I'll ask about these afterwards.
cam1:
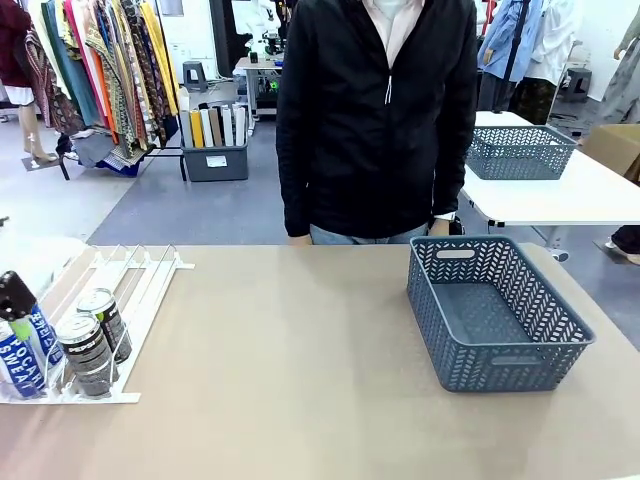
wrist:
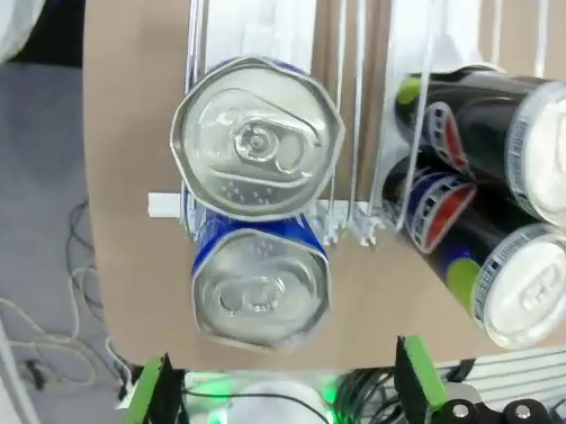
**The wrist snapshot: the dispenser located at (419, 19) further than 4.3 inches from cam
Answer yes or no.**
yes

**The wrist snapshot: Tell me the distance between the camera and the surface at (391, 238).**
approx. 11.6 inches

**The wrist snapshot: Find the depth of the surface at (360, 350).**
approx. 12.9 inches

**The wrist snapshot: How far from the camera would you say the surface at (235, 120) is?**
approx. 4.6 inches

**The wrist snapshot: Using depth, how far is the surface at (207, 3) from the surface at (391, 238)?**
approx. 8.1 inches

